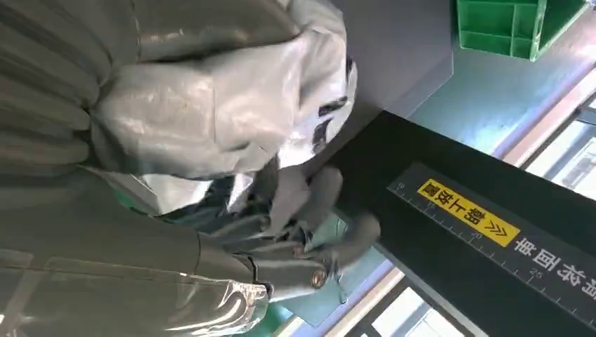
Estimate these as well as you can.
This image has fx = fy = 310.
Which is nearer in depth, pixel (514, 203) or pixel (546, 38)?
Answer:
Pixel (514, 203).
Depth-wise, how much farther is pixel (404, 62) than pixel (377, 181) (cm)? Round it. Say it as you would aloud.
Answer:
Six centimetres.
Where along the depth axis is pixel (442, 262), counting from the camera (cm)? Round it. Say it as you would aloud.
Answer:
Twenty-six centimetres.
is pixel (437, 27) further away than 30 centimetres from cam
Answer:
Yes.
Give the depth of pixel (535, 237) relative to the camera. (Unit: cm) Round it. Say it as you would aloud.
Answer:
Twenty-four centimetres.
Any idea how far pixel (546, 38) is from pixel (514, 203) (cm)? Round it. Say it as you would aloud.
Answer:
Thirty centimetres.
